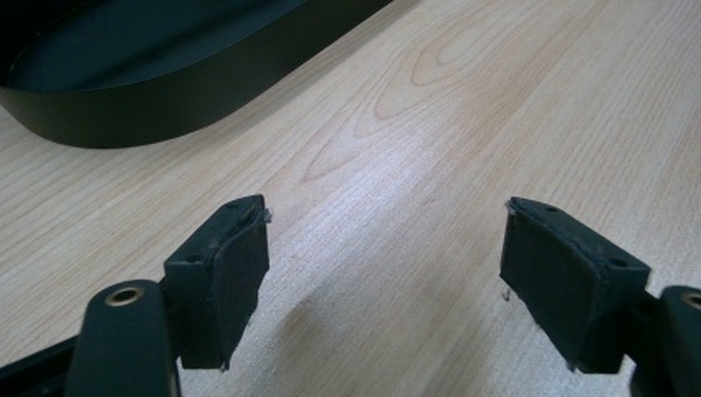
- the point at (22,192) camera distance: 6 inches
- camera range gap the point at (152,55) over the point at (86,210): 2 inches
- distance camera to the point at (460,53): 7 inches
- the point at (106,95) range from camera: 5 inches
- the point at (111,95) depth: 5 inches
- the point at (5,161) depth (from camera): 6 inches
